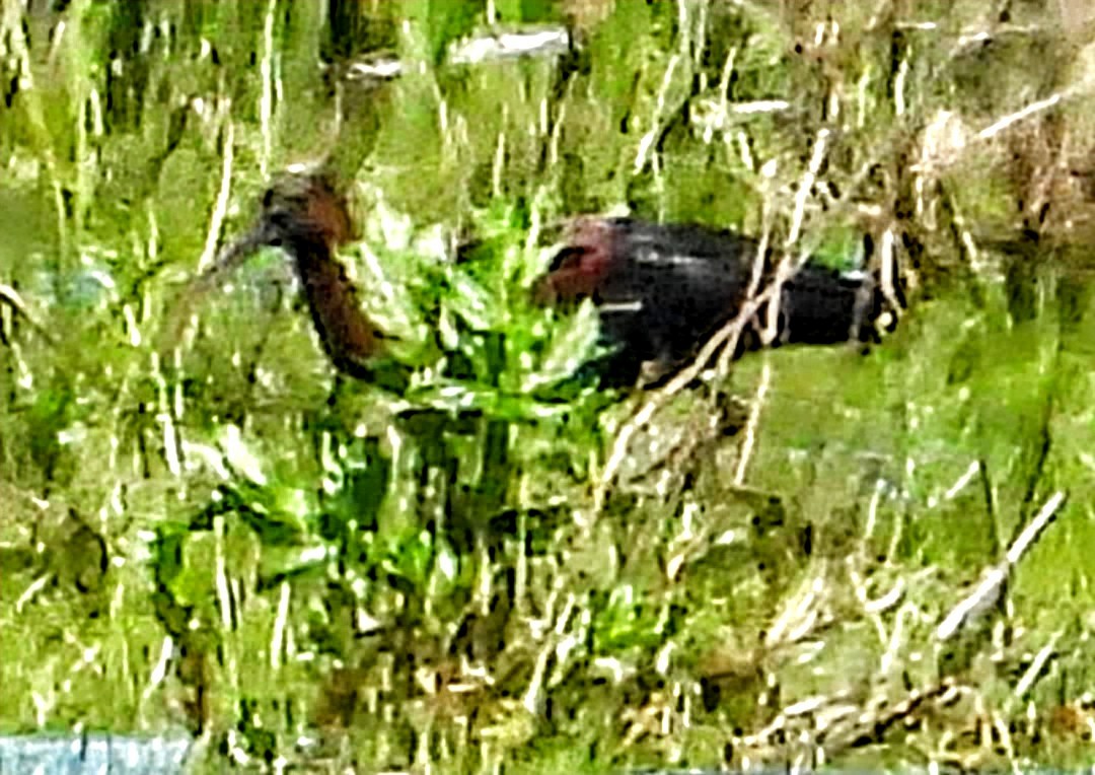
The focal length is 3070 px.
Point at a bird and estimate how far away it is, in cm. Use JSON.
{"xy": [591, 264], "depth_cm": 224.1}
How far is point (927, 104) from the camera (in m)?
2.239
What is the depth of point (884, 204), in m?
2.239
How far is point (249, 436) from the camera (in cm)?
223.8
